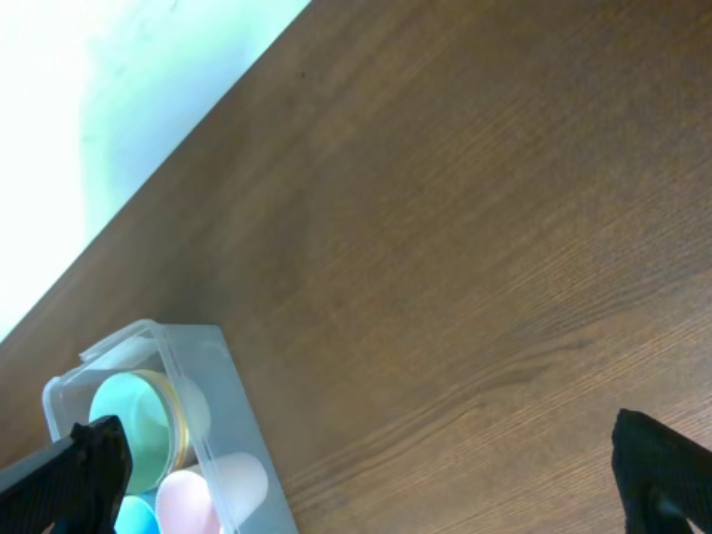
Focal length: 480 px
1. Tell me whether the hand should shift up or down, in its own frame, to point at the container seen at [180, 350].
down
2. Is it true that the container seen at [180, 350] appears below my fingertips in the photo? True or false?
false
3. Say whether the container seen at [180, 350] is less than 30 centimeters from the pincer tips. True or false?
false
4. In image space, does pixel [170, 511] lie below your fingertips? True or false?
true
